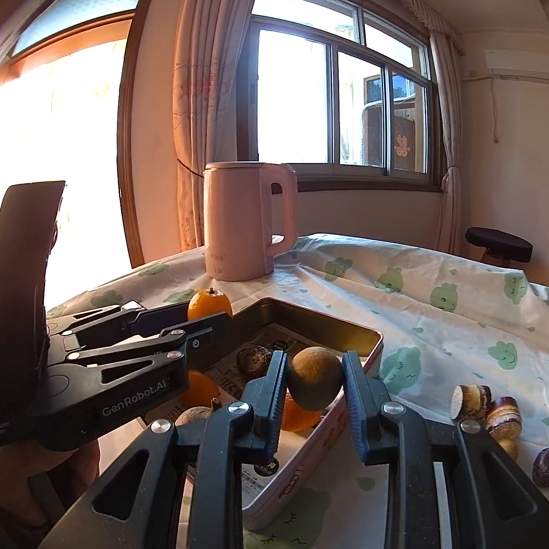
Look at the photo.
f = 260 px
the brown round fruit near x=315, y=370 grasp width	1.1 inches
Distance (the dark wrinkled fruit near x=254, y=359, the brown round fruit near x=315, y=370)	5.6 inches
